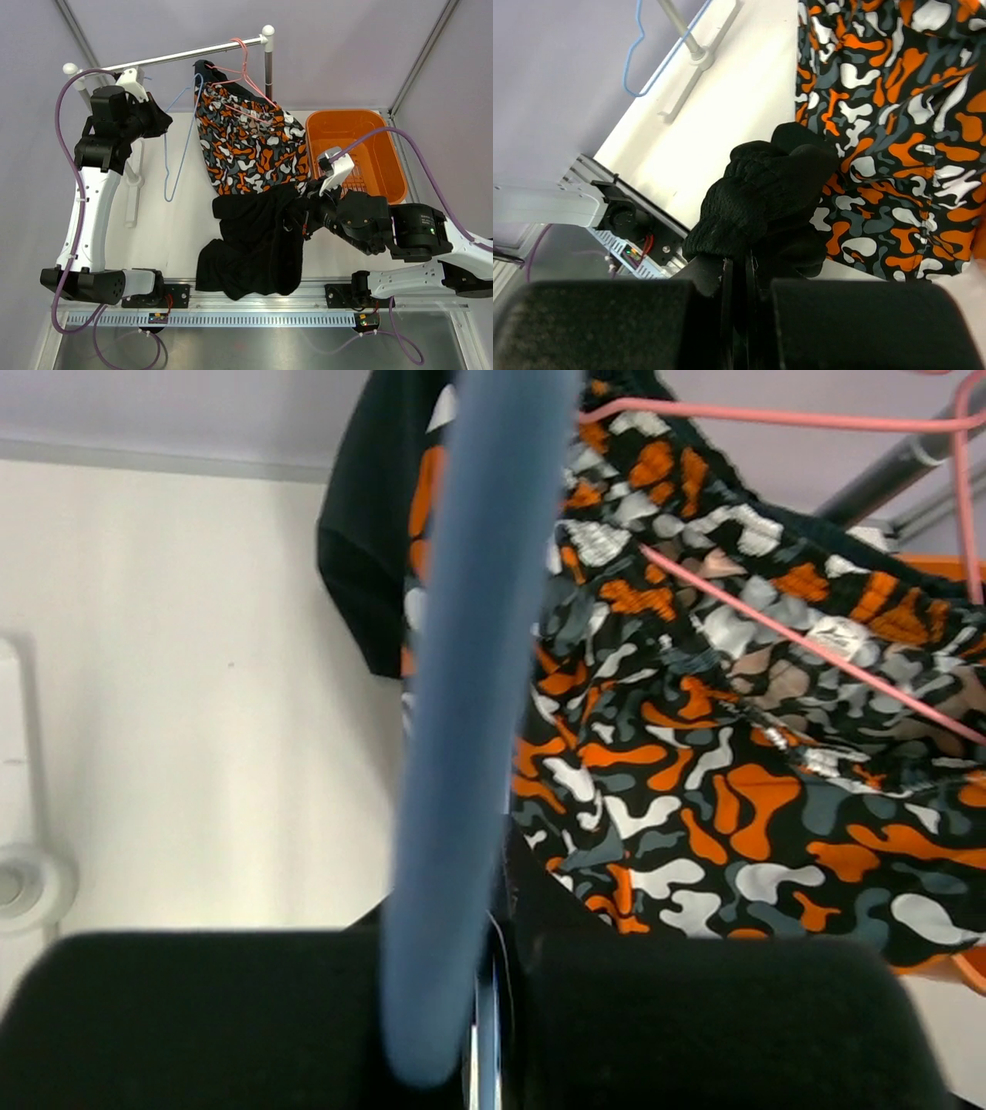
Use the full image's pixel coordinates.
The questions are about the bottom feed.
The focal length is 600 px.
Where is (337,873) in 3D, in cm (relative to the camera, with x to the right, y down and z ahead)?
(-12.8, 10.3, 48.4)

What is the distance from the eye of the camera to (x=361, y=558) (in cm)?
48.2

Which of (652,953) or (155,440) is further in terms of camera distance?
(155,440)

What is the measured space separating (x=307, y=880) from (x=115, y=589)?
11.30 inches

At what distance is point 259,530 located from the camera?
1.783 ft

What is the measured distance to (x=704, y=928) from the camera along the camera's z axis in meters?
0.437

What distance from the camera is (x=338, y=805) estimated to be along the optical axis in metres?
0.499

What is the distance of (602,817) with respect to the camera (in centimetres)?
39.2

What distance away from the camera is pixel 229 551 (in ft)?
1.737

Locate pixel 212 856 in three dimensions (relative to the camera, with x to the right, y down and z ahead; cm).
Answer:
(-21.8, 8.5, 45.9)

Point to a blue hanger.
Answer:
(470, 679)

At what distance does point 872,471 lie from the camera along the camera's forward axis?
31.9cm

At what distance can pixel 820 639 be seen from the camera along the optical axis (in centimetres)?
30.6

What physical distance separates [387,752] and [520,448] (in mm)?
490

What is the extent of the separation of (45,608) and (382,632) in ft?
0.861

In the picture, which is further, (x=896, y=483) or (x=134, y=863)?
(x=134, y=863)

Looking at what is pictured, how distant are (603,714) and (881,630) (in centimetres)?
16.6
